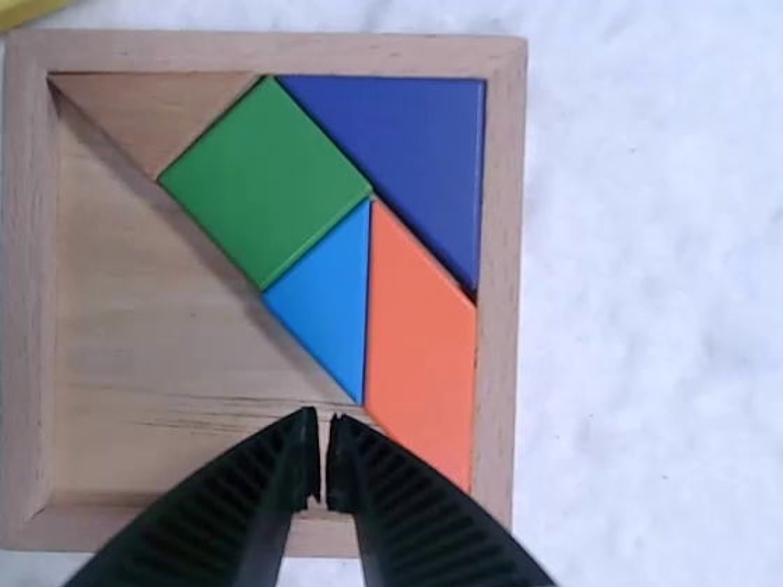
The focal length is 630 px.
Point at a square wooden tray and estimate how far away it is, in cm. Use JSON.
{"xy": [30, 280], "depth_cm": 14.7}
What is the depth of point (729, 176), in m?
0.151
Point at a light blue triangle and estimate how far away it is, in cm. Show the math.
Position in the image: (325, 299)
Endpoints: (263, 298), (366, 301)
Apparent size = √((366 - 263)² + (301 - 298)²) = 103 px
Physical size ≈ 2.3 cm
Depth = focal length · physical size / apparent size = 630 · 2.3 / 103 = 14.1 cm
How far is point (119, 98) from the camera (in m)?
0.143
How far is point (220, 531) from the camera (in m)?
0.095
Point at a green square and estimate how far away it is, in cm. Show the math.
Position in the image: (267, 180)
Endpoints: (212, 126), (317, 238)
Apparent size = √((317 - 212)² + (238 - 126)²) = 154 px
Physical size ≈ 3.4 cm
Depth = focal length · physical size / apparent size = 630 · 3.4 / 154 = 13.9 cm
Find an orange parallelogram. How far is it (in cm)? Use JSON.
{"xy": [422, 343], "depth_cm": 14.2}
